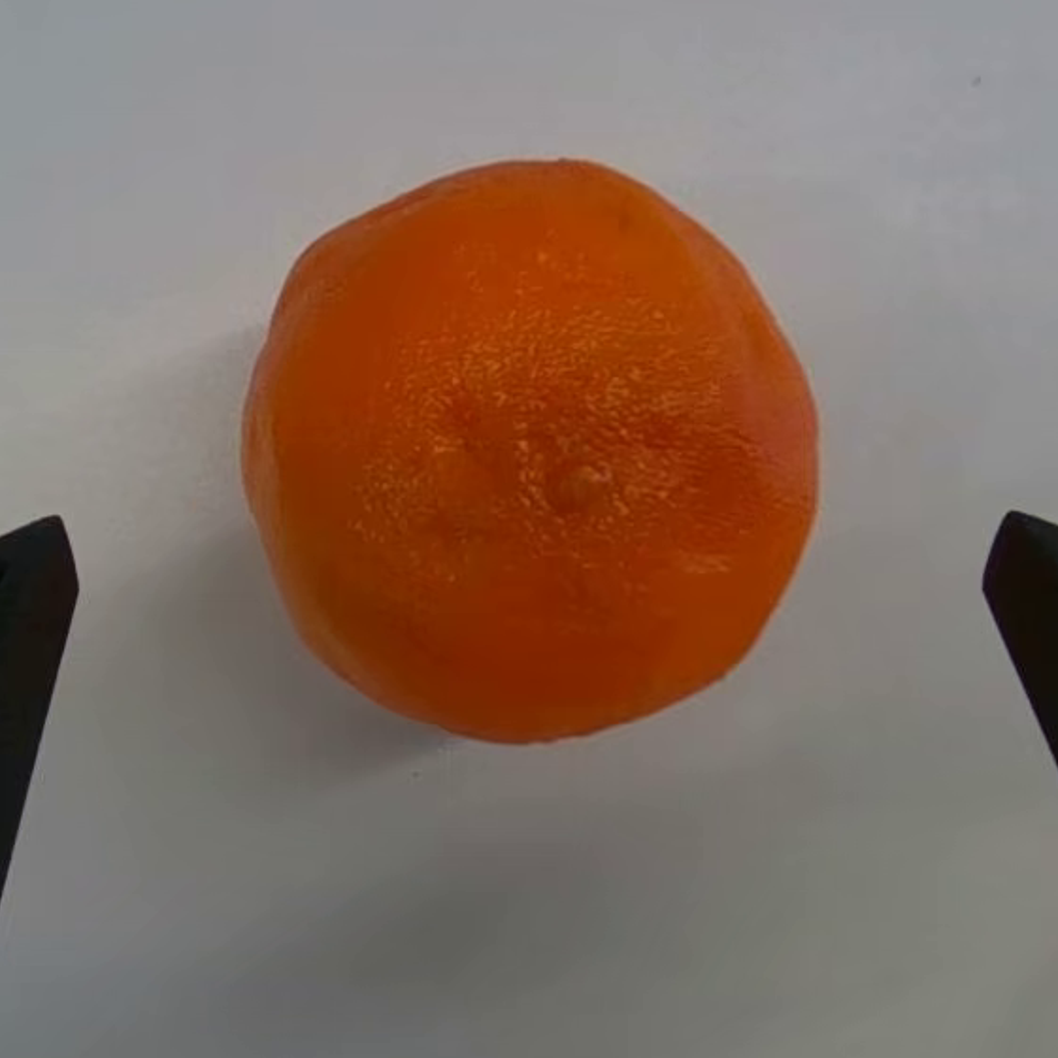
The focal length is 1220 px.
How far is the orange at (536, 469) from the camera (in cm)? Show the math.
Physical span ≈ 6.5 cm
Endpoints: (440, 180), (620, 721)
Span in pixels = √((620 - 440)² + (721 - 180)²) = 570 px
Depth = focal length × physical span / span in pixels = 1220 × 6.5 / 570 = 13.9 cm
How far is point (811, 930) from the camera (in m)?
0.212
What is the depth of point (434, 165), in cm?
19.5
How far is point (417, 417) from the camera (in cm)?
12.9
